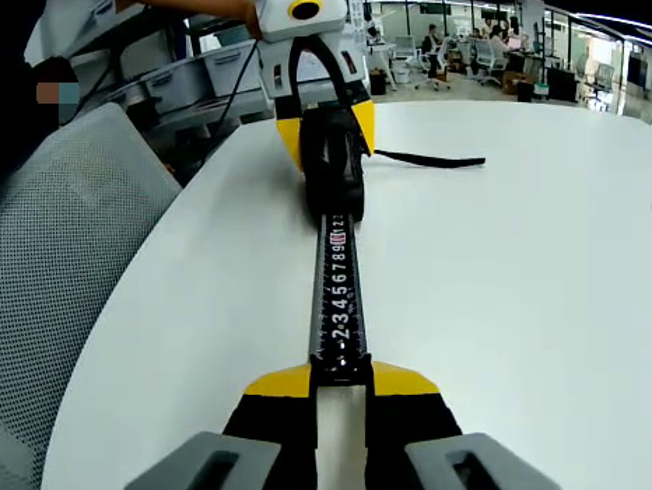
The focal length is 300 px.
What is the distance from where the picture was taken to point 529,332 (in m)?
0.134

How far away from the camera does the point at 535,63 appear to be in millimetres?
3070

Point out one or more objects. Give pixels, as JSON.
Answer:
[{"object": "mesh-backed chair", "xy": [17, 286]}]

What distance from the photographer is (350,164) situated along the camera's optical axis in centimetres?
21.2

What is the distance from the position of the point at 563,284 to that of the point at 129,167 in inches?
17.53

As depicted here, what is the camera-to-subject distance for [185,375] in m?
0.148

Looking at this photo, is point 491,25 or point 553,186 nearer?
point 553,186

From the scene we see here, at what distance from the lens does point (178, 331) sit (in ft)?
0.575

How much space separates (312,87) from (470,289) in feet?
3.451

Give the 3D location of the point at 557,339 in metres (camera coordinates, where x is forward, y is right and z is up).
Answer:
(0.124, 0.130, -0.057)

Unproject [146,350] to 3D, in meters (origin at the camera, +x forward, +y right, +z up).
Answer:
(0.163, -0.121, -0.072)

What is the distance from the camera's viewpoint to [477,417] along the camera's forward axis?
0.108m

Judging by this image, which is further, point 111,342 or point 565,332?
point 111,342

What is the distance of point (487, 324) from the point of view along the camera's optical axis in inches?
5.76

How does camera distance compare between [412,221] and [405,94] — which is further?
[405,94]

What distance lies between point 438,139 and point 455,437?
380 mm

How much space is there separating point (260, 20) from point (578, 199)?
0.346m

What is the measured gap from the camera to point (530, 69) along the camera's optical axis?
3.135 meters
